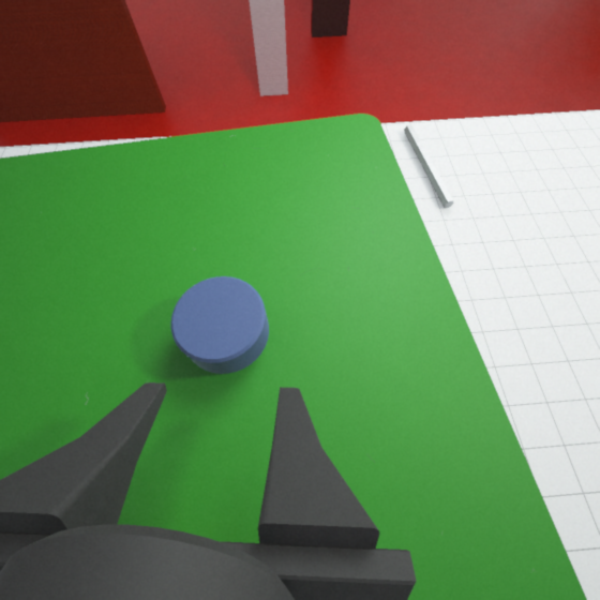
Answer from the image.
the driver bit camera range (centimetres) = 21.3
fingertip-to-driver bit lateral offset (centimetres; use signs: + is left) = -10.7
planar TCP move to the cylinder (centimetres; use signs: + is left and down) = [+0.9, -0.3]
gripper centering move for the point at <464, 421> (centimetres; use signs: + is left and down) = [-10.1, +3.5]
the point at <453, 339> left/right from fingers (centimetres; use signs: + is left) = -10.3
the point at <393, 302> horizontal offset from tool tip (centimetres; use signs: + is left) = -7.5
